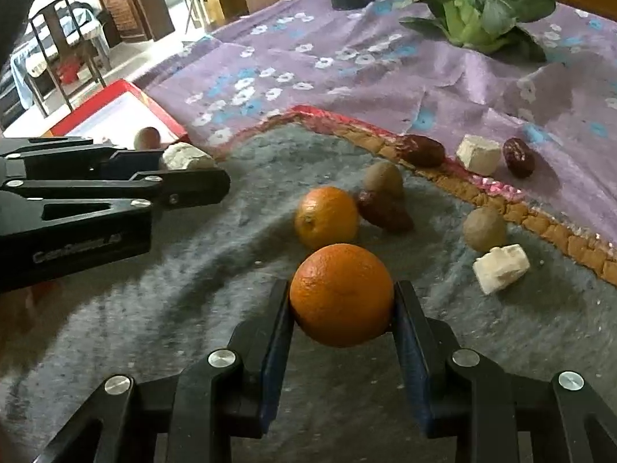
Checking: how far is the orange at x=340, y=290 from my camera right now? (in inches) Roughly 4.0 inches.
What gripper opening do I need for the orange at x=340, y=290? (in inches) Roughly 1.2 inches.
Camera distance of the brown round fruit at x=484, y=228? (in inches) Roughly 6.2 inches.
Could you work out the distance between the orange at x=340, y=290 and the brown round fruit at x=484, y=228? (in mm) Roughly 89 millimetres.
